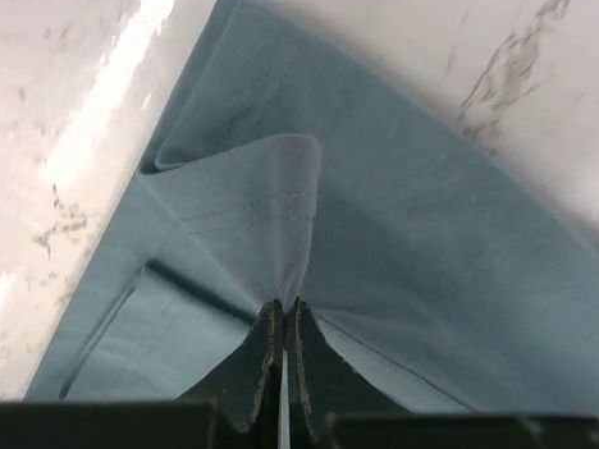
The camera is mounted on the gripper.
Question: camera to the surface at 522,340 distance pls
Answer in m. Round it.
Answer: Somewhere near 0.24 metres.

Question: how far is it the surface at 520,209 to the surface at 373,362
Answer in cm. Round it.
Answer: Straight line: 9 centimetres.

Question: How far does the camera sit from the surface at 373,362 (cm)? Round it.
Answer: Maybe 23 centimetres.

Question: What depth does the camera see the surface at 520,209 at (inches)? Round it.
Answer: The surface at 520,209 sits about 8 inches away.

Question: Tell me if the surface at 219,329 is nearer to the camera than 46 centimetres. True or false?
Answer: True.

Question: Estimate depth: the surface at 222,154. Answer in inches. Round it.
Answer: The depth is 7 inches.

